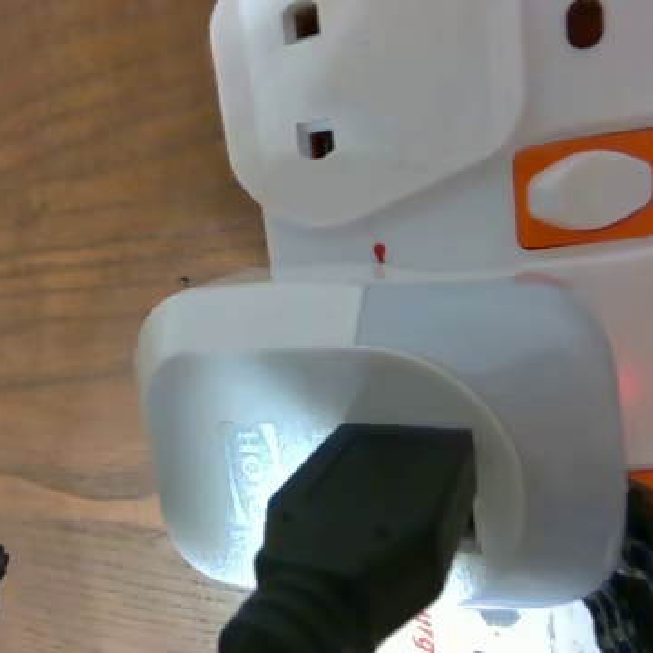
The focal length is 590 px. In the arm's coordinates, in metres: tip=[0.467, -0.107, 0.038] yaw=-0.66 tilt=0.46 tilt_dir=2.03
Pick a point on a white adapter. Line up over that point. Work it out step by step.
White adapter: at (458, 127)
Going straight down, the gripper lands at: (247, 539)
Gap right in the image ≈ 0.025 m
Gap up in the image ≈ 0.064 m
Image right, in the arm's axes = (cos(yaw), sin(yaw)) = (cos(-0.66), sin(-0.66)) = (0.790, -0.613)
Image up, in the arm's axes = (-sin(yaw), cos(yaw)) = (0.613, 0.790)
Move = gap right * image right + gap up * image up = 0.025 * (0.790, -0.613) + 0.064 * (0.613, 0.790) = (0.059, 0.035) m
Target = tip + move = (0.467, -0.107) + (0.059, 0.035) = (0.526, -0.072) m
Length of the move = sqrt(0.059^2 + 0.035^2) = 0.069 m
Lined up before the move (within 0.02 m)? 0.069 >= 0.02, so no
